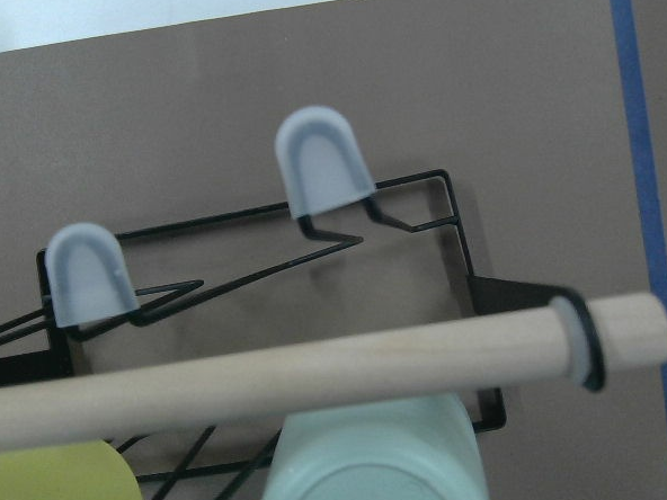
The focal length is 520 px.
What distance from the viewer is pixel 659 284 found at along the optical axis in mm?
263

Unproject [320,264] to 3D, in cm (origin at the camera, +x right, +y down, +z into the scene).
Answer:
(-0.7, 0.8, 28.4)

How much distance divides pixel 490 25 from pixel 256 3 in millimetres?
201

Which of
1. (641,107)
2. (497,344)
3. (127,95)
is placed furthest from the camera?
(127,95)

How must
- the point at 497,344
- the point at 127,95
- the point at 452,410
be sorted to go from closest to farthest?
the point at 497,344
the point at 452,410
the point at 127,95

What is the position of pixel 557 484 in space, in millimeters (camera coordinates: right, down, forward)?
(114, 120, 265)

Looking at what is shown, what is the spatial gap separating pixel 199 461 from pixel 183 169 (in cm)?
16.2

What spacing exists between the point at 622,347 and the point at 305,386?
59 mm

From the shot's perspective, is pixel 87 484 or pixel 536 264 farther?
pixel 536 264

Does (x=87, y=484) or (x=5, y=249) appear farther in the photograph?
(x=5, y=249)

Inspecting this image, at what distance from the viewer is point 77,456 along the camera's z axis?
0.640 feet

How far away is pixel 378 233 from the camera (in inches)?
11.04

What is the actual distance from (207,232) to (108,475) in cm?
13.5

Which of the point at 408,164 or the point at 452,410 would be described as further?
the point at 408,164

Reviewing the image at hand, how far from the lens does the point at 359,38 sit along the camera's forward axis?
0.941 feet

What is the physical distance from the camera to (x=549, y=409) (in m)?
0.267

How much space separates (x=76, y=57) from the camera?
1.008 feet

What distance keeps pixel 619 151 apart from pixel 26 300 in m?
0.337

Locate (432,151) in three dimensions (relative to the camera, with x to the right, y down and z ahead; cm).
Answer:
(5.3, -5.3, 28.0)

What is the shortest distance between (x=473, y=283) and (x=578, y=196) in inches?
3.02

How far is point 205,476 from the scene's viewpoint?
286 mm

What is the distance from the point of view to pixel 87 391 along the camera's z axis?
10.9 cm

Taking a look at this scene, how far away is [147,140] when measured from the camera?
300mm
